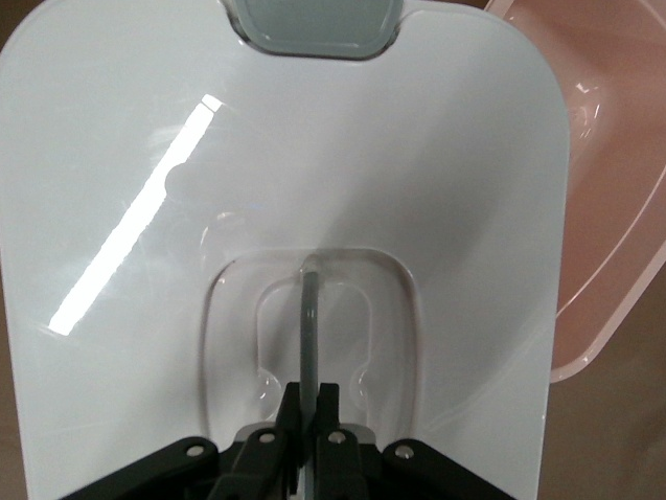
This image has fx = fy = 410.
Could you estimate how far the thin grey handle at (311, 322) is from the camera, in millimetres? Reply in plain English. It's 153 mm away.
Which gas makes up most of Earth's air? Nitrogen
The spot at (117, 18) closer than the spot at (548, 468)? Answer yes or no. Yes
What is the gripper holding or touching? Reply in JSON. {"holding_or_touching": "thin grey bar"}
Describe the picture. Black gripper jaws are at a thin grey bar over a glossy white lid-like panel with a grey tab, with a pink plastic container beside it on a brown surface.
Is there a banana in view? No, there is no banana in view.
dist the thin grey handle at (311, 322) to the spot at (119, 105), in millimetres? Reply in plain English. Looks like 108 mm.
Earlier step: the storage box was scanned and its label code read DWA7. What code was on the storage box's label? The label code was DWA7.
Tell me the distance from the viewpoint to the spot at (514, 383). Give it in millimetres. Reply in plain English. I'd estimate 185 mm.
